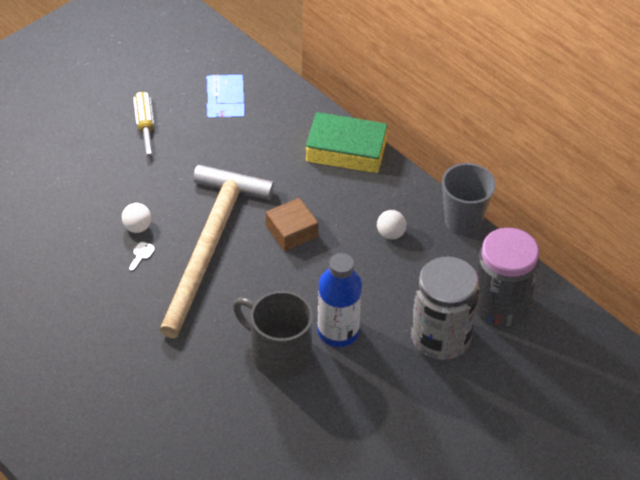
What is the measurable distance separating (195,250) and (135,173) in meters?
0.185

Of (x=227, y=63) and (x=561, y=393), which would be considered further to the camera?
(x=227, y=63)

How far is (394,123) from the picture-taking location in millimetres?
2897

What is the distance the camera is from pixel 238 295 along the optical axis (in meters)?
2.068

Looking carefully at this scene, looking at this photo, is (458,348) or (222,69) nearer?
(458,348)

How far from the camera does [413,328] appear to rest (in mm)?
2001

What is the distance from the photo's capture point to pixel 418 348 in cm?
200.8

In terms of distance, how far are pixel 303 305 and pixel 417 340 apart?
0.157 meters

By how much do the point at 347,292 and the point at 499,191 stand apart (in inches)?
34.65

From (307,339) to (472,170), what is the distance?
0.360 metres

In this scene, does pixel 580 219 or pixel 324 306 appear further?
pixel 580 219

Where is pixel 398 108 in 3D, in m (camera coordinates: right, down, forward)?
(0.145, -0.242, 2.859)

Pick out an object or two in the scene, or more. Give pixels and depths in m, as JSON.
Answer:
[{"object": "bottle", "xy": [339, 302], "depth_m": 1.944}, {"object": "hammer", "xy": [210, 236], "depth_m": 2.100}]

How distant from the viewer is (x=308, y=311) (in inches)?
77.09

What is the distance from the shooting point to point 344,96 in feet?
9.775

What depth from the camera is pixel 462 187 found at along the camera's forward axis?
214.5 cm

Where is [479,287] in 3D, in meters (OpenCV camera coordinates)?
(0.207, 0.062, 2.010)

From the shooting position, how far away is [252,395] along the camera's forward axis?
196.7 centimetres
